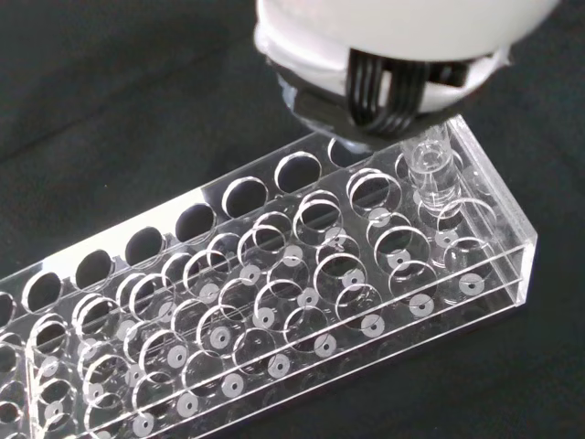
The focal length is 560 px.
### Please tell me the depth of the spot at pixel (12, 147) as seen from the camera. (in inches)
Roughly 15.2 inches.

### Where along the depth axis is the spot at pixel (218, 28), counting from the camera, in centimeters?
Roughly 37.6 centimeters.

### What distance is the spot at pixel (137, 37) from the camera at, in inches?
Roughly 15.6 inches.

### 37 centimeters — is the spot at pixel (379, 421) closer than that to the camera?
Yes.

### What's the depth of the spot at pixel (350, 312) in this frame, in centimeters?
Roughly 22.8 centimeters.

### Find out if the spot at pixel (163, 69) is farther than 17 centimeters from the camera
Yes.

